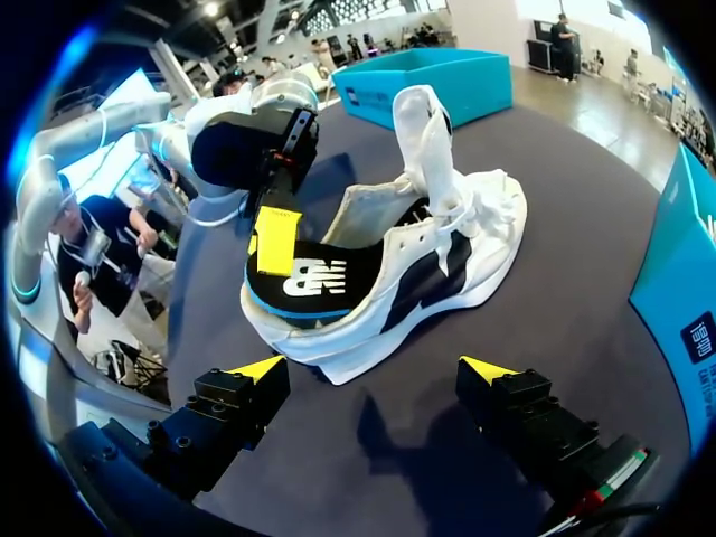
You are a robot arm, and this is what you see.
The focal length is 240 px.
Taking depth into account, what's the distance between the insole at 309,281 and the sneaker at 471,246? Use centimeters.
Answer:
12.8 cm
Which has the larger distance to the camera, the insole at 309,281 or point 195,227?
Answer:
point 195,227
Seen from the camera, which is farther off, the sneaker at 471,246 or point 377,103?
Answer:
point 377,103
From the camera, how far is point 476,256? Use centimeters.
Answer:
18.1 cm
